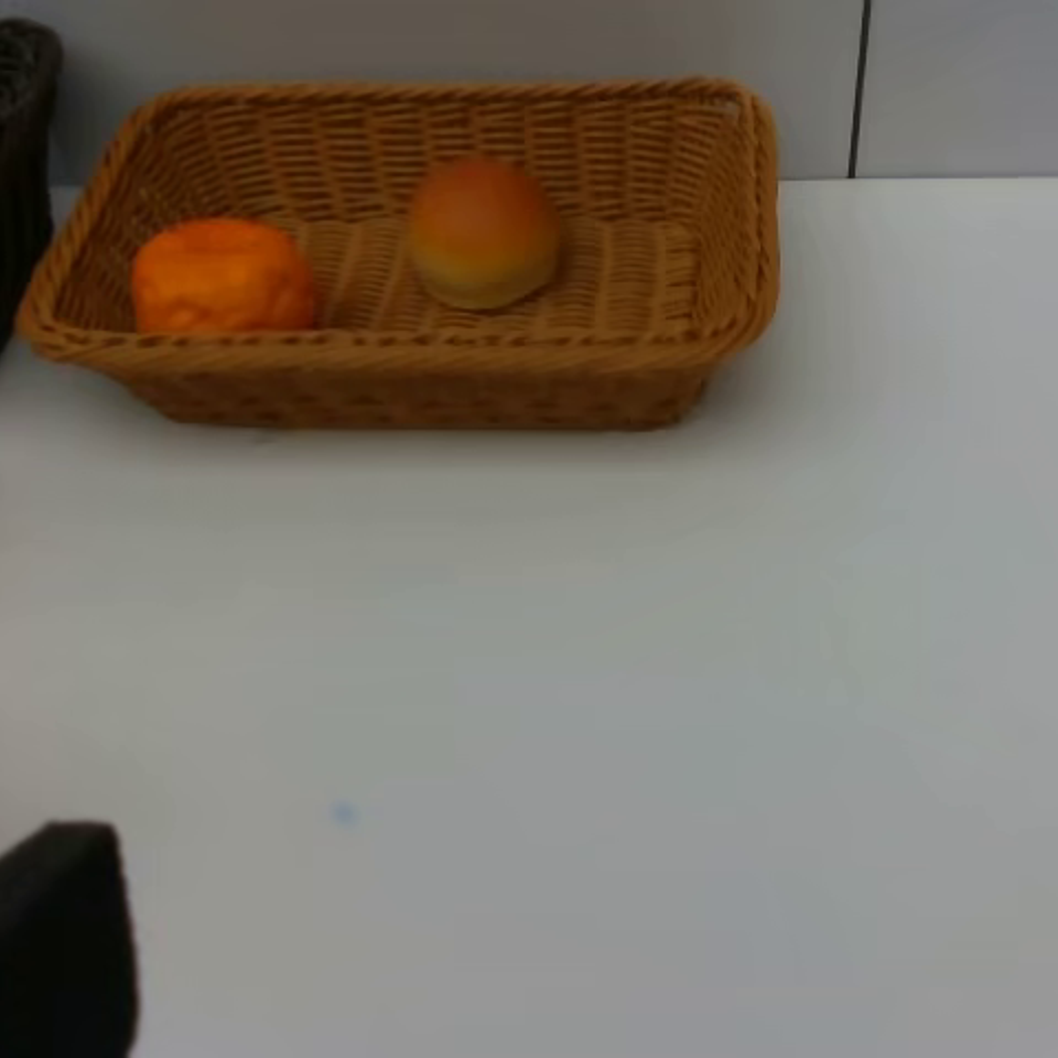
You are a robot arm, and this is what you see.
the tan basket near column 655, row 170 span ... 289 millimetres
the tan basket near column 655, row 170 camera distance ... 619 millimetres
